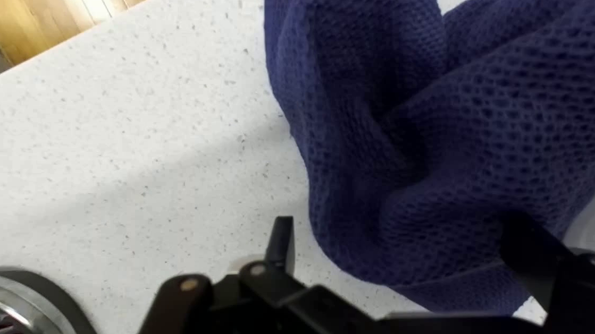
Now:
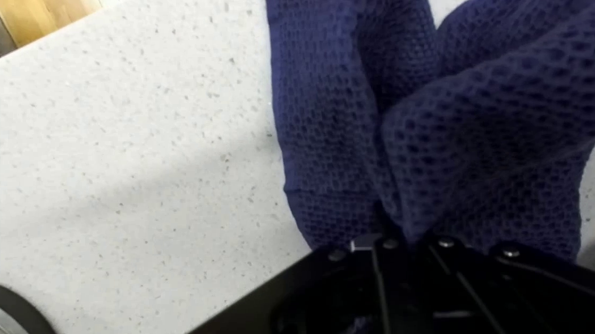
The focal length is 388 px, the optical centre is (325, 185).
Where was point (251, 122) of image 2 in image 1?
[264, 105]
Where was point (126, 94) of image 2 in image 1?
[150, 86]
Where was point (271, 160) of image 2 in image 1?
[282, 138]
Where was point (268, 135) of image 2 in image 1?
[279, 115]
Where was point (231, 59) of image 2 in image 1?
[245, 50]
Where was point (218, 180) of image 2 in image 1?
[236, 159]
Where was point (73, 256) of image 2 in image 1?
[101, 238]
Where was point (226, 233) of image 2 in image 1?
[244, 207]
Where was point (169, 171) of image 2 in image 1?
[190, 153]
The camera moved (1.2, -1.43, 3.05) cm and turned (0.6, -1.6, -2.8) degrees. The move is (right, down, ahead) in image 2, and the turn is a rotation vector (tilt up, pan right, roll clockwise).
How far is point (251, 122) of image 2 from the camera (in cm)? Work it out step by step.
In image 1: (264, 105)
Lens distortion: small
Corrected for the turn = (264, 105) rotated by (-0.6, 1.6, 2.8) degrees = (279, 107)
Shift in x = 279 - 251 = 28 px
Pixels from centre = 279 - 325 = -46 px
Depth = (focal length * move right - pixels from centre * move ahead) / shift = (388 * 1.2 - (-46) * 3.05) / 28 = (465.6 - (-140.3)) / 28 = 605.9 / 28 = 21.6 cm
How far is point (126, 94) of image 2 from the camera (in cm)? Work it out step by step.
In image 1: (150, 86)
Lens distortion: small
Corrected for the turn = (150, 86) rotated by (-0.6, 1.6, 2.8) degrees = (168, 83)
Shift in x = 168 - 126 = 42 px
Pixels from centre = 168 - 325 = -157 px
Depth = (focal length * move right - pixels from centre * move ahead) / shift = (388 * 1.2 - (-157) * 3.05) / 42 = (465.6 - (-478.85)) / 42 = 944.45 / 42 = 22.5 cm
